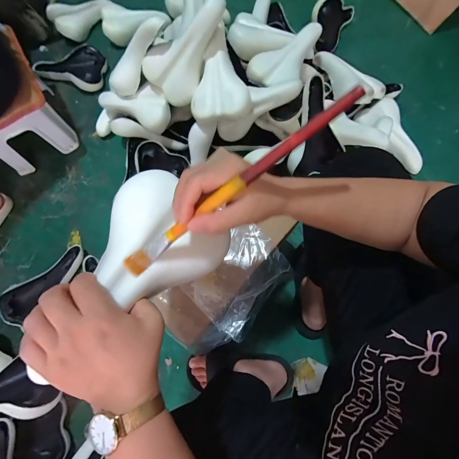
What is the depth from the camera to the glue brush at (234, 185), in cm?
24.8
